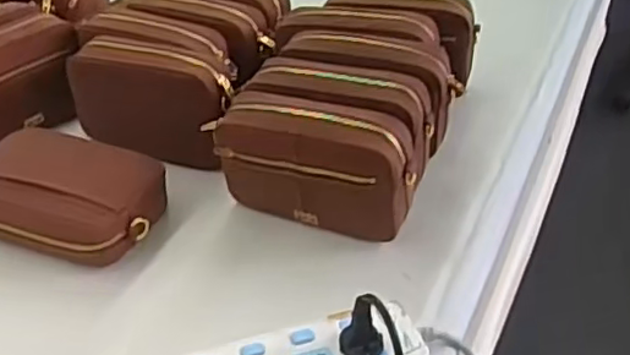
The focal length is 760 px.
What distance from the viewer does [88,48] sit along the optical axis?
0.830 meters

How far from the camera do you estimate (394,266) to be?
70.0 centimetres

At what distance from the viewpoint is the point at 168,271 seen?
2.383 feet

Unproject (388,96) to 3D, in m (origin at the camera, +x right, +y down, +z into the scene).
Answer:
(0.070, -0.078, 0.721)

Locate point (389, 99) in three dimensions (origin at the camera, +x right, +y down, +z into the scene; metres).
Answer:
(0.071, -0.074, 0.719)

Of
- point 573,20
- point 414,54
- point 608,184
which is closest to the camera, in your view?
point 414,54

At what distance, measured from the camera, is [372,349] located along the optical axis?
1.904 ft

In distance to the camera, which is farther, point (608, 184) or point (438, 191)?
point (608, 184)

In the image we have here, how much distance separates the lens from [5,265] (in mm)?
743

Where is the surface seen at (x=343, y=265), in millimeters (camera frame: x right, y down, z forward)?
(26, 82, 712)

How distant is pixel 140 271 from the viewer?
727 mm

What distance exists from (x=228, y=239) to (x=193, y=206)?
59mm

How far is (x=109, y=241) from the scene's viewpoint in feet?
2.304

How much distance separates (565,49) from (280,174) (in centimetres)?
50.6

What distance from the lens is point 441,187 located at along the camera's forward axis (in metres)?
0.779

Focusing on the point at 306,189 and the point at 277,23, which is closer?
the point at 306,189

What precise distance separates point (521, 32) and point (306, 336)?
0.612 meters

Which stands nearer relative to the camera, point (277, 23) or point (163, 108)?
point (163, 108)

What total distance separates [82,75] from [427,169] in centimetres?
39.0

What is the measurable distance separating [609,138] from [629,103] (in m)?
0.103

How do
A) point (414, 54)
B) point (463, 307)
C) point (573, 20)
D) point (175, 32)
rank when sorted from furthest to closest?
point (573, 20), point (175, 32), point (414, 54), point (463, 307)

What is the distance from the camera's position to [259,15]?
2.945ft

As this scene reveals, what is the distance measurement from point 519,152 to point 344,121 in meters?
0.262
